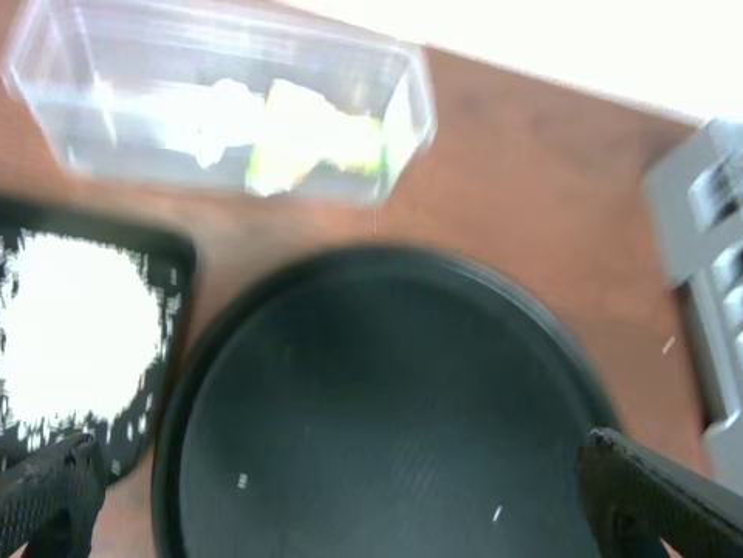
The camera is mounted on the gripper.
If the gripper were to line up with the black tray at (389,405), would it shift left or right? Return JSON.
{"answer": "right"}

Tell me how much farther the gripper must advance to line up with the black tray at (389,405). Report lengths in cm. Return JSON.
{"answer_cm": 23.8}

